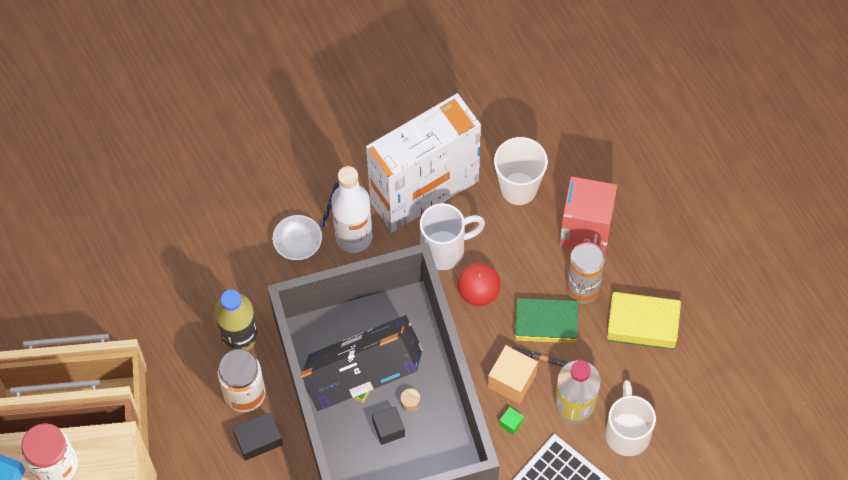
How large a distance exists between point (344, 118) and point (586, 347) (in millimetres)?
566

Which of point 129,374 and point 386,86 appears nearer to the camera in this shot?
point 129,374

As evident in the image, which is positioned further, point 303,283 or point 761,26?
point 761,26

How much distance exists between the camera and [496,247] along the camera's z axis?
3.512m

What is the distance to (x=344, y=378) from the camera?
3293 mm

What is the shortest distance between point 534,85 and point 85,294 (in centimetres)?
82.1

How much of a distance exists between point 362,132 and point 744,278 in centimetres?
67.3

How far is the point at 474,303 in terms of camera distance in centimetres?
343.7

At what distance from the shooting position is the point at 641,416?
338.0 cm

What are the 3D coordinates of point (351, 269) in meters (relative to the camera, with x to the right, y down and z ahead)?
(-0.113, 0.046, 3.369)

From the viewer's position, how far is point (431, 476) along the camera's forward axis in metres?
3.234

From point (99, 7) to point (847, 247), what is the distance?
131.9 centimetres

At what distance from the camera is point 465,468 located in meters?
3.238

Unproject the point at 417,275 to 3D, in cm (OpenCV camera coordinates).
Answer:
(-1.0, 5.7, 345.9)

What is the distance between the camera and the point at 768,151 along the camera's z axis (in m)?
3.577

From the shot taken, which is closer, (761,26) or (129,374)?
(129,374)

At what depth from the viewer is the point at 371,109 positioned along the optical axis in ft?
11.860
